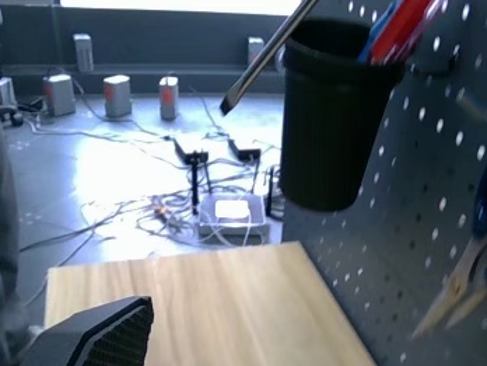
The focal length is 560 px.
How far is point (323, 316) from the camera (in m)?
0.56
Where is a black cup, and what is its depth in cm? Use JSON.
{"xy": [336, 94], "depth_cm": 32.5}
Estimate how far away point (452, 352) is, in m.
0.38
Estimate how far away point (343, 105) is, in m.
0.33
